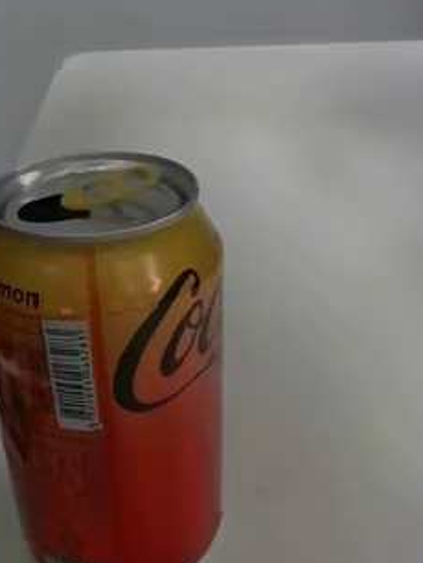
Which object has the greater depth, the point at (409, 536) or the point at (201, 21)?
Between the point at (409, 536) and the point at (201, 21), the greater distance from the camera belongs to the point at (201, 21).
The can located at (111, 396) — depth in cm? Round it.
From where the picture was taken, the can located at (111, 396) is about 17 centimeters away.
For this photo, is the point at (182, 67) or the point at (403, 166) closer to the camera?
When the point at (182, 67) and the point at (403, 166) are compared by distance to the camera, the closer is the point at (403, 166).
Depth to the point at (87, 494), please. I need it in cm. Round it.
In camera coordinates, the point at (87, 494) has a depth of 19 centimeters.
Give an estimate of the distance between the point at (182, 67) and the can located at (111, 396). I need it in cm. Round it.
From the point at (182, 67) to the can located at (111, 396) it is 68 centimeters.
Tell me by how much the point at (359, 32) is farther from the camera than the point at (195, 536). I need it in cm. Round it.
The depth of the point at (359, 32) exceeds that of the point at (195, 536) by 149 centimeters.
